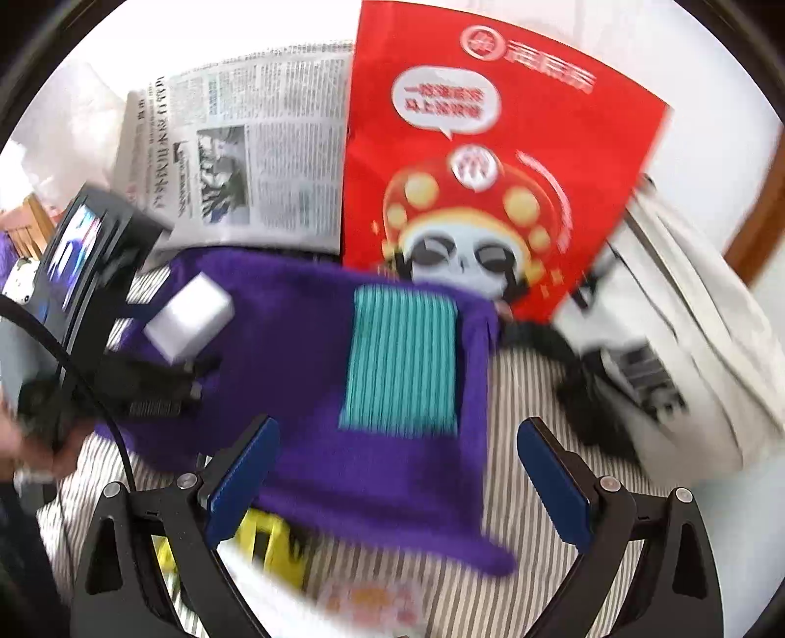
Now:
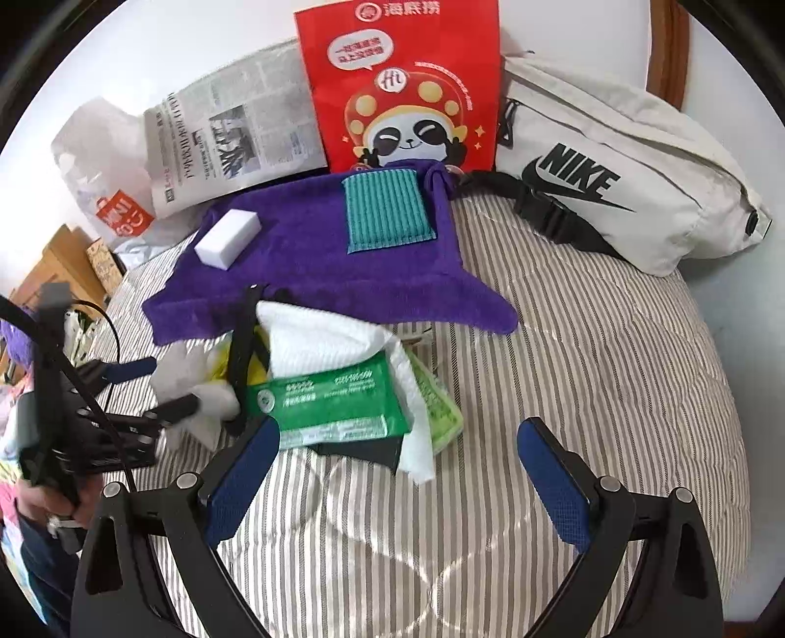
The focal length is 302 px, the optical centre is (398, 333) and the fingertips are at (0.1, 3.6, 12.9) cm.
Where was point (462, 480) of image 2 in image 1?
out of view
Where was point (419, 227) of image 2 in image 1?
[442, 415]
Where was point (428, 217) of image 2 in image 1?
[456, 397]
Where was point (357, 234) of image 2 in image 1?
[358, 403]
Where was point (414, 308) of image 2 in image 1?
[405, 535]
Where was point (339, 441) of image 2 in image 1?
out of view
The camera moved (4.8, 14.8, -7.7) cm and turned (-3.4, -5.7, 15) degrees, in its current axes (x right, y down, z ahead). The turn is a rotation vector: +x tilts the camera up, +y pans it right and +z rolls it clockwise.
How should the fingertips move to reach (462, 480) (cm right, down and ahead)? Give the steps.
Match in image 1: out of view, so can't triangulate
Depth by eye ~ 18.6 cm
Right of the camera ~ 4.4 cm
Down from the camera ~ 10.0 cm
Offset = (right, down, depth) - fingertips = (4.4, 10.0, 18.6) - (0.1, 3.6, 12.9) = (4.3, 6.4, 5.7) cm
Between the fingers? no
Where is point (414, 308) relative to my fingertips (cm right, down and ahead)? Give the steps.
Match in image 1: (405, 535)
Lens distortion: too large to triangulate
Depth by eye ~ 25.1 cm
Right of the camera = (x - centre x) * depth / focal length = (414 - 398) * 25.1 / 302 = 1.3 cm
Down from the camera = (y - centre y) * depth / focal length = (308 - 333) * 25.1 / 302 = -2.1 cm
Offset = (right, down, depth) - fingertips = (1.3, -2.1, 25.1) - (0.1, 3.6, 12.9) = (1.2, -5.7, 12.2) cm
Between the fingers? no
